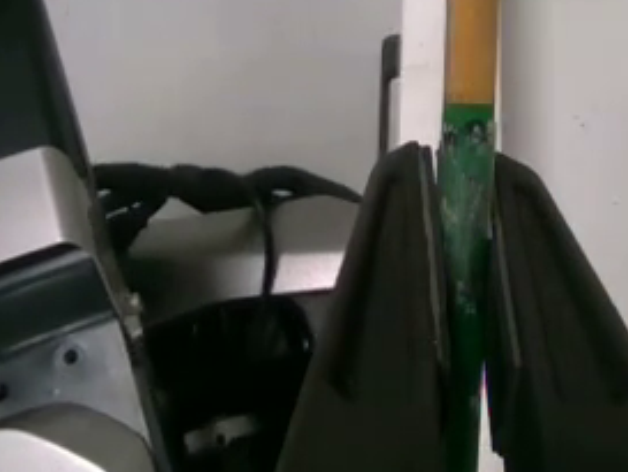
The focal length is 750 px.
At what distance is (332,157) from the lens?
0.835 metres

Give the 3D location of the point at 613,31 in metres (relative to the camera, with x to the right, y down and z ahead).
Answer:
(0.176, -0.121, 0.419)

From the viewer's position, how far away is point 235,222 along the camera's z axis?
25.15 inches

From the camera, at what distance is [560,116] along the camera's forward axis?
1.347ft

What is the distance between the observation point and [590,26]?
1.395 ft

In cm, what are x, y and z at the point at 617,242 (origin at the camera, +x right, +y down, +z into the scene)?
(16.0, 0.4, 38.0)

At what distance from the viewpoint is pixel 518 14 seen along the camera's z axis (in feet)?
1.454

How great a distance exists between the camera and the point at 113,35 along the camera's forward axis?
987mm

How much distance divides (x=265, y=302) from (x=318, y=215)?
3.26 inches

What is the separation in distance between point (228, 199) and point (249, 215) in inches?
0.88

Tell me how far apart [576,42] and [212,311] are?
0.353 m

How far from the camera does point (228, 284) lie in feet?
2.045

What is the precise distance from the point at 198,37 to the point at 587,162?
65.6cm

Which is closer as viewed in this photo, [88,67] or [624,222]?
[624,222]

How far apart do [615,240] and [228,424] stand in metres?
0.358

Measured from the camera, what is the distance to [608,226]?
1.258ft

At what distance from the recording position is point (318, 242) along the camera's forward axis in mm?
614

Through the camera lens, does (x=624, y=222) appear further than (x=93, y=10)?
No

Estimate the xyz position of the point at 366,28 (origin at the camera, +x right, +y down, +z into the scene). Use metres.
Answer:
(0.063, -0.242, 0.861)

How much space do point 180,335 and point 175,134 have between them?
0.358m
